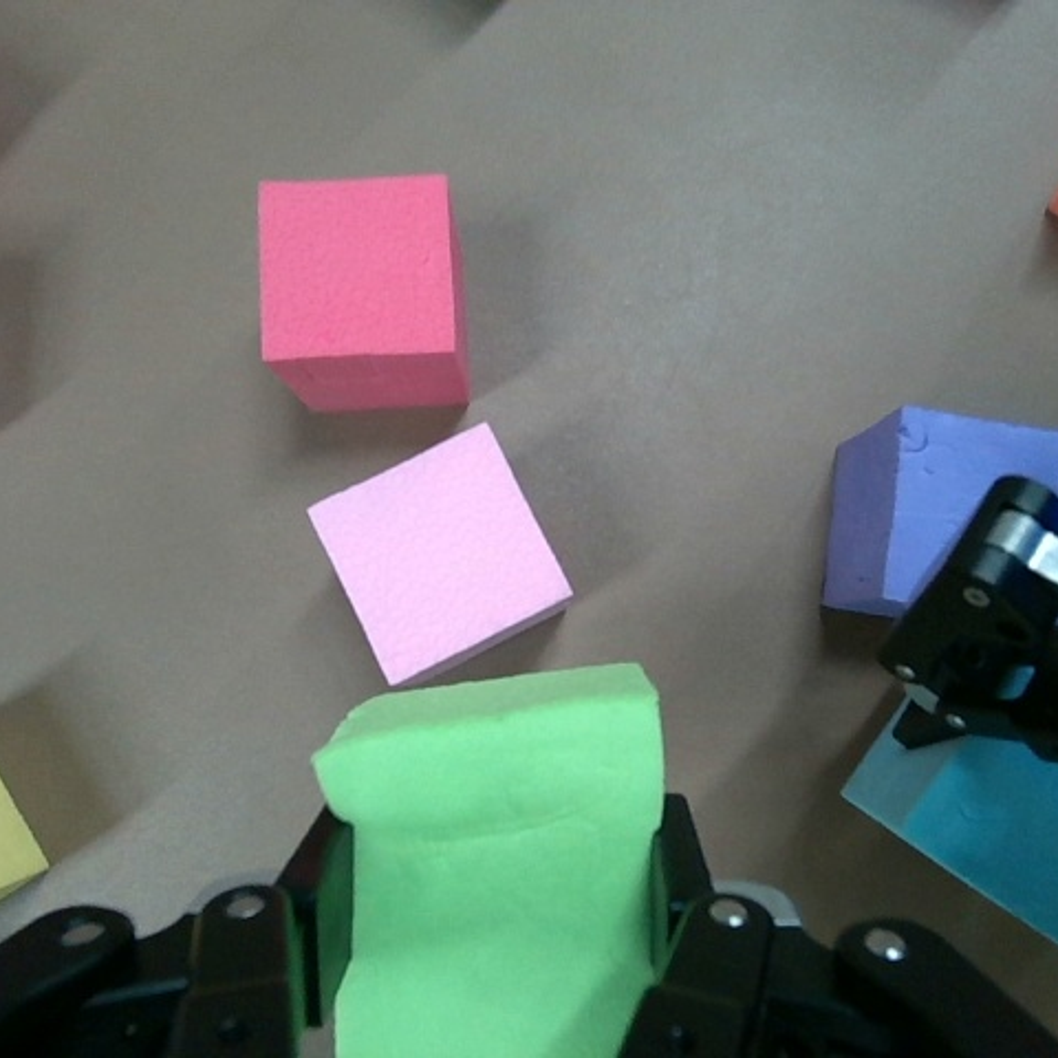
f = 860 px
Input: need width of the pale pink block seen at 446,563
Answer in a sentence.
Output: The pale pink block seen at 446,563 is approximately 59 millimetres in width.
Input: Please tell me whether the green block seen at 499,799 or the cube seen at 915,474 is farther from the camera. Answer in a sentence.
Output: As for the green block seen at 499,799 and the cube seen at 915,474, the farther away is the cube.
